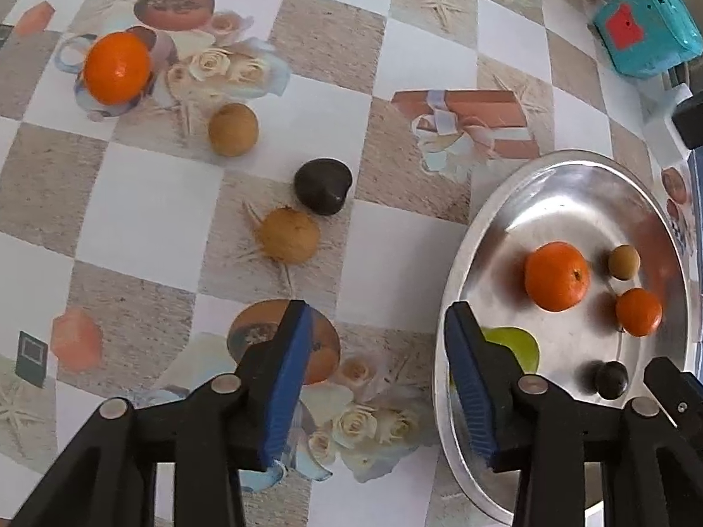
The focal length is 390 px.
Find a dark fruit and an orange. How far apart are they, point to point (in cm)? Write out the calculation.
Dark fruit: at (323, 183), depth ≈ 17.5 cm
Orange: at (556, 269), depth ≈ 19.1 cm
Offset across the image ≈ 12.8 cm
Depth offset = 19.1 − 17.5 = 1.6 cm
Distance = √(offset across the image² + depth offset²) = √(12.8² + 1.6²) = 12.9 cm
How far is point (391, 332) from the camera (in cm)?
18.7
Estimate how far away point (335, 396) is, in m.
0.17
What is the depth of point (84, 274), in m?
0.15
